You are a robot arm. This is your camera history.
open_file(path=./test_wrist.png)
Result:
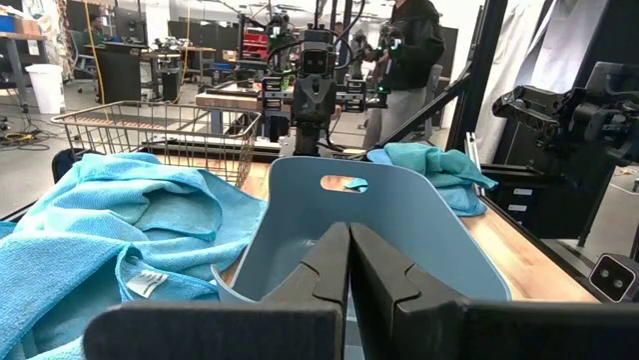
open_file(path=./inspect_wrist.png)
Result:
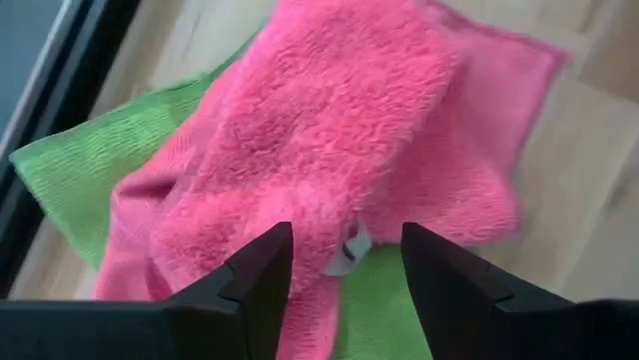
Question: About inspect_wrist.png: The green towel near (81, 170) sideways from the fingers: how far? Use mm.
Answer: 128 mm left or so.

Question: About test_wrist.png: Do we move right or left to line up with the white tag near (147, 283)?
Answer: Confirmed: left.

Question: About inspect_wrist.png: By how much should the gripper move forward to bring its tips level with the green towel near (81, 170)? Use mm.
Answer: About 53 mm along the axis.

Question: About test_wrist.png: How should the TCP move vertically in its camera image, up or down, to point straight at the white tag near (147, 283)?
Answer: Go down.

